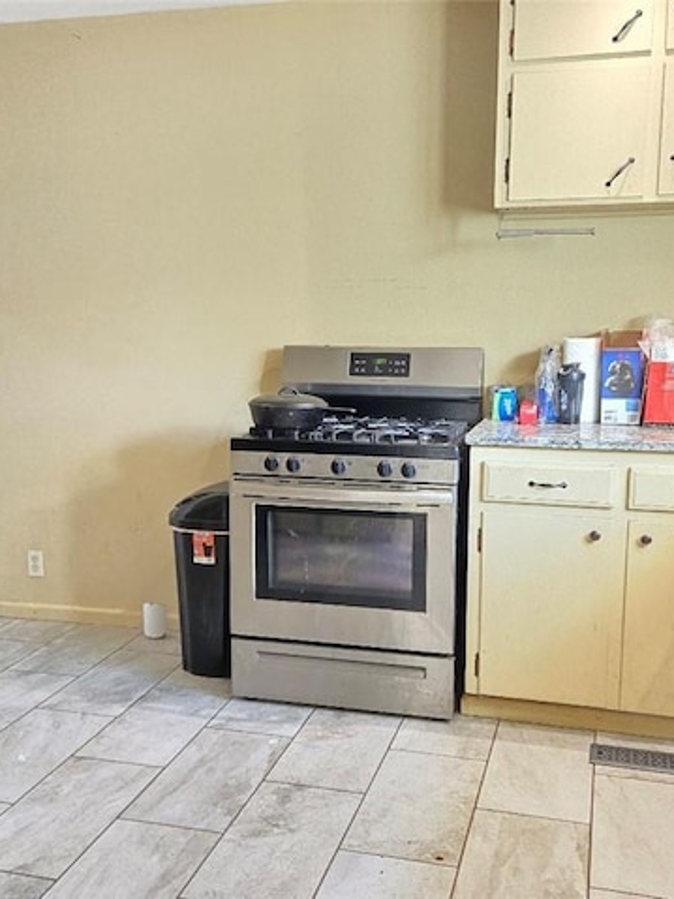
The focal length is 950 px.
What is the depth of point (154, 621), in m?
3.855
